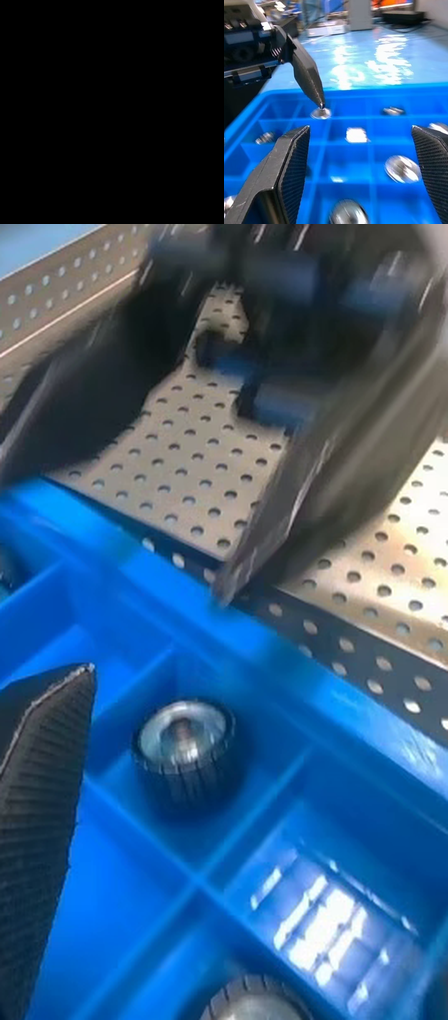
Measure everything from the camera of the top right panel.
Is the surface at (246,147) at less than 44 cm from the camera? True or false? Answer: true
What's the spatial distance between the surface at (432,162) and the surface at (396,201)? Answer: About 10.4 cm.
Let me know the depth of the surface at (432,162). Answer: About 8.1 cm from the camera.
